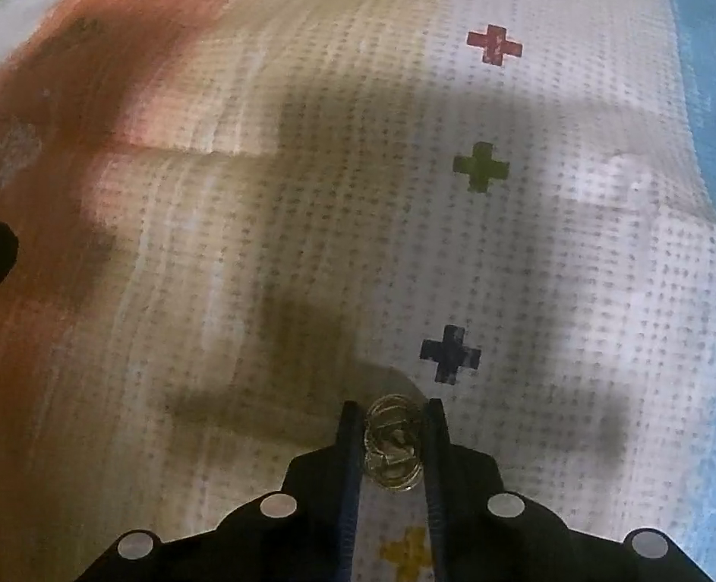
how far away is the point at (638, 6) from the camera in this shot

16 cm

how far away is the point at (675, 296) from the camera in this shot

11 cm

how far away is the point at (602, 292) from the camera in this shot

12 cm

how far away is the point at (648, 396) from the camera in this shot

11 cm

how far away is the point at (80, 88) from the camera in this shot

16 cm

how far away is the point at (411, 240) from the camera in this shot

13 cm

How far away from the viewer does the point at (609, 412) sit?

11 cm

